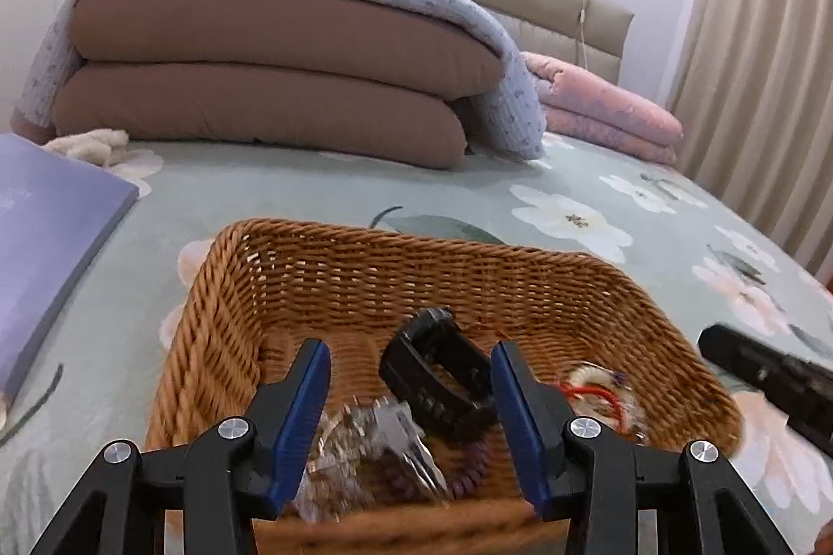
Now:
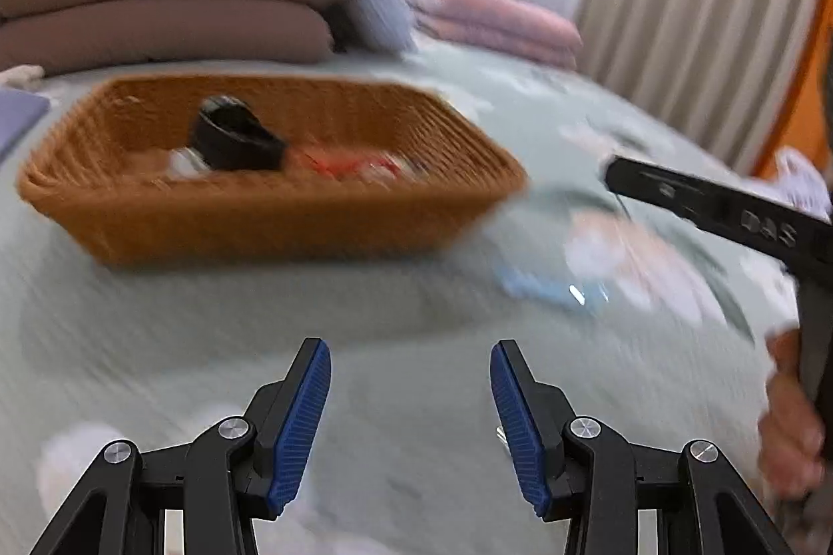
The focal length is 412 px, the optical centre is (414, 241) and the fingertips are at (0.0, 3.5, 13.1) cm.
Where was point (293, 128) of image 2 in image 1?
[475, 311]
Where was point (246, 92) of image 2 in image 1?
[418, 259]
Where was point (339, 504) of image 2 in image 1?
out of view
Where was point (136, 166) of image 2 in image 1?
[281, 356]
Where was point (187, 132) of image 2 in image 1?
[339, 309]
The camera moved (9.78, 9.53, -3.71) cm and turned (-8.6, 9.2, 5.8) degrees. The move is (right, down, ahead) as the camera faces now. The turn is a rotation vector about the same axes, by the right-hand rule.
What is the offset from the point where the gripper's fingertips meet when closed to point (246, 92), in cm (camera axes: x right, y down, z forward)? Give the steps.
In image 1: (418, 259)
Lens distortion: too large to triangulate
Depth ~ 29.2 cm
Right of the camera ~ -13.3 cm
Down from the camera ~ -11.8 cm
From the fingertips = (right, down, depth) - fingertips = (-13.3, -11.8, 29.2) - (0.0, 3.5, 13.1) = (-13.3, -15.3, 16.1) cm
Between the fingers? no
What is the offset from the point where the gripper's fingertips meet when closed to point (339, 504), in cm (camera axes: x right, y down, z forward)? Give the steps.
In image 1: out of view, so can't triangulate
Depth ~ 12.6 cm
Right of the camera ~ -2.7 cm
Down from the camera ~ 9.6 cm
From the fingertips = (right, down, depth) - fingertips = (-2.7, 9.6, 12.6) - (0.0, 3.5, 13.1) = (-2.7, 6.1, -0.5) cm
Between the fingers? no
